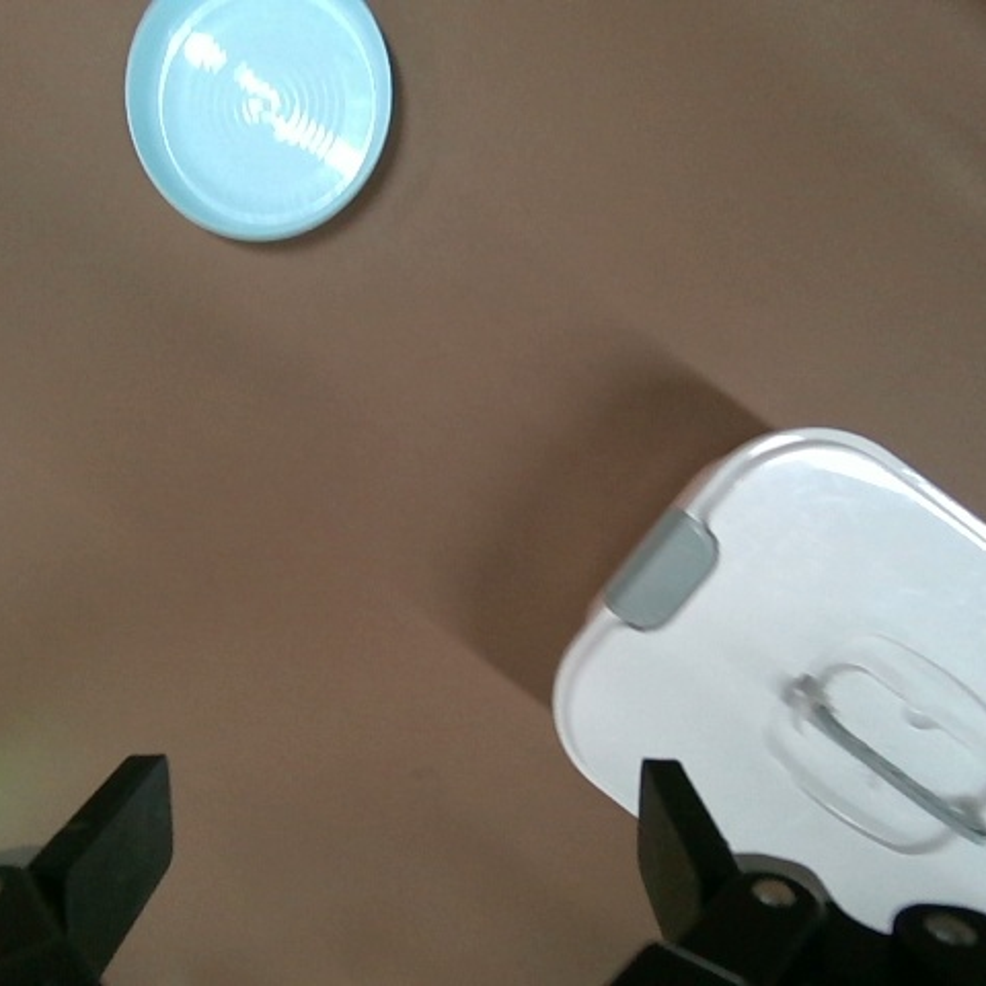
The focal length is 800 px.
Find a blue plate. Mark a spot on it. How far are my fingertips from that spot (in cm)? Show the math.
Where the fingertips would meet: at (404, 802), depth ≈ 16.4 cm
Blue plate: at (257, 97), depth ≈ 54.1 cm
Ahead = object depth - fingertip depth = 54.1 - 16.4 = 37.7 cm
Right of the fingertips ≈ -12.4 cm
Down from the fingertips ≈ -33.9 cm
Total distance = sqrt(ahead^2 + right^2 + down^2) = sqrt(37.7^2 + (-12.4)^2 + (-33.9)^2) = 52.2 cm
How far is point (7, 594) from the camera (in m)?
0.631
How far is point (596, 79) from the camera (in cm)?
52.8
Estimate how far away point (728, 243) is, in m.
0.536
